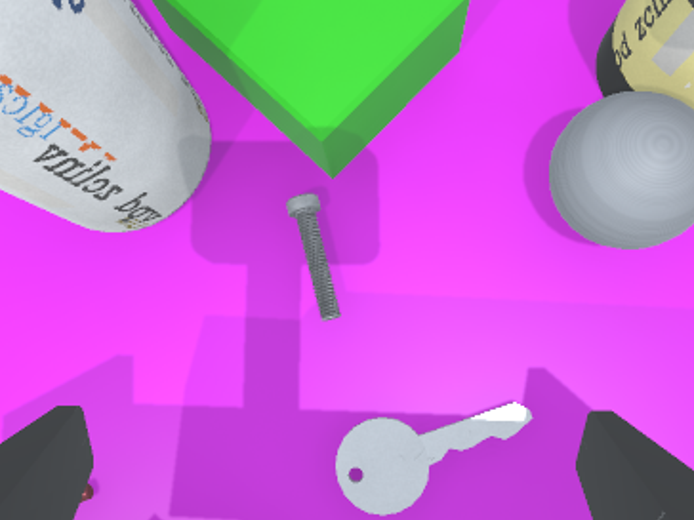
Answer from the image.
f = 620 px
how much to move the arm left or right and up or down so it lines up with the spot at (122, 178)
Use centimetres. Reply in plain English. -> Just 5.0 cm left and 4.7 cm up.
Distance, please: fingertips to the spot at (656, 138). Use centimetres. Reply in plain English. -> Around 9.7 cm, I'd say.
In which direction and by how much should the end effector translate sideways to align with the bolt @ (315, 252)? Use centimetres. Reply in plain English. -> It's 0.7 cm left.
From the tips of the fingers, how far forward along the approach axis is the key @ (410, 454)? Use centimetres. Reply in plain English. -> 2.1 cm.
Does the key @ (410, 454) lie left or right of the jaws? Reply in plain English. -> Right for the key @ (410, 454).
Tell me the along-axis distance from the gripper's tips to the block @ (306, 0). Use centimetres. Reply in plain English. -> The block @ (306, 0) is 6.6 cm ahead.
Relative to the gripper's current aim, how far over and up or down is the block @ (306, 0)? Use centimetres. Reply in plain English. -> Move the gripper 0.7 cm left and 8.3 cm up.
